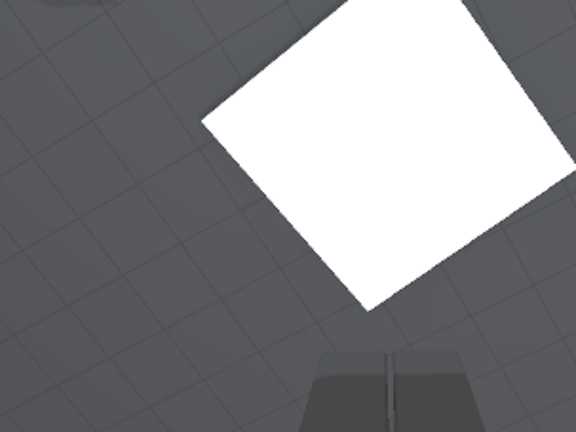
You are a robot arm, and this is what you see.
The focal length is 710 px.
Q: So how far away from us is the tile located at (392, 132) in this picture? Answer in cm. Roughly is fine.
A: 24 cm
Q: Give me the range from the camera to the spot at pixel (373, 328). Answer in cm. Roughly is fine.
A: 28 cm
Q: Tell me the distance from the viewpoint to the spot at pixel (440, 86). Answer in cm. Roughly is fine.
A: 24 cm
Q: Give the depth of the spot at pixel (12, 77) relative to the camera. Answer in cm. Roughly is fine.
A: 26 cm
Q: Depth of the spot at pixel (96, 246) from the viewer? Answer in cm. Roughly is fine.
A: 28 cm
